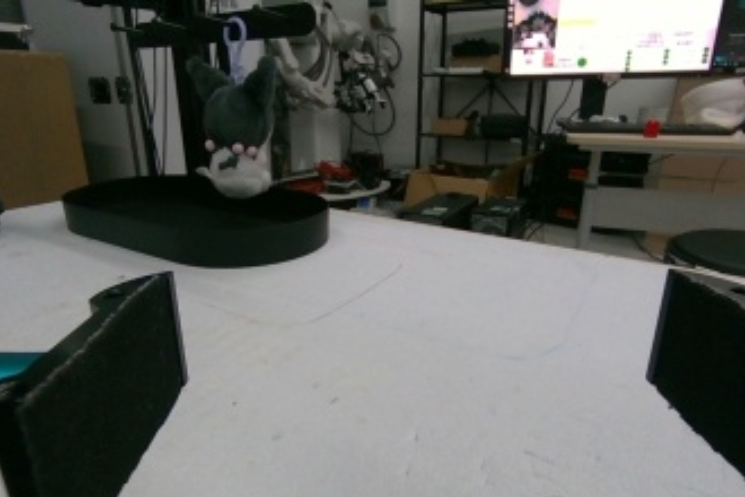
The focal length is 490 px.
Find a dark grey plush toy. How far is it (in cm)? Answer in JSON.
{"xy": [238, 105], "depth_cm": 44.9}
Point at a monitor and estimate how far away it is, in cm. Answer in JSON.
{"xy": [574, 39], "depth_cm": 153.1}
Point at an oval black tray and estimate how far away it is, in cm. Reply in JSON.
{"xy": [224, 231], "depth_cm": 37.6}
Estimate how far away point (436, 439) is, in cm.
20.1
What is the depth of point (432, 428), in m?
0.208
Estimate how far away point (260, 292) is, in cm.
34.3
